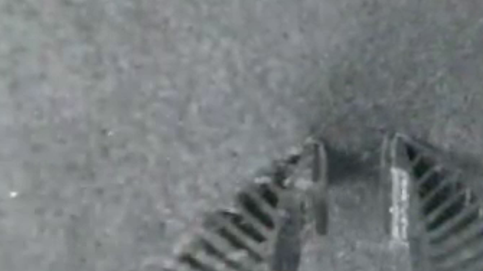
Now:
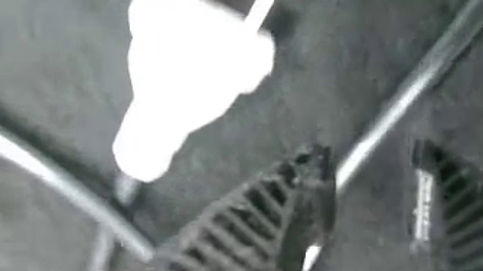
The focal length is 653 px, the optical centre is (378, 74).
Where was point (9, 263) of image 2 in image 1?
out of view
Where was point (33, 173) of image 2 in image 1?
out of view
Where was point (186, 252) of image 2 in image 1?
on the gripper
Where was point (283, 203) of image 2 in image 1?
on the gripper
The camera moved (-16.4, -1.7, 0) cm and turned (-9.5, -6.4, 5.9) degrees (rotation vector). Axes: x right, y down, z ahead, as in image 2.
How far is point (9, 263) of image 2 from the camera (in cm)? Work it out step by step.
Match in image 1: out of view, so can't triangulate
Estimated depth ≈ 16.4 cm
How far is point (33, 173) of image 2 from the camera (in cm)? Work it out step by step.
Match in image 1: out of view, so can't triangulate
Estimated depth ≈ 14.9 cm
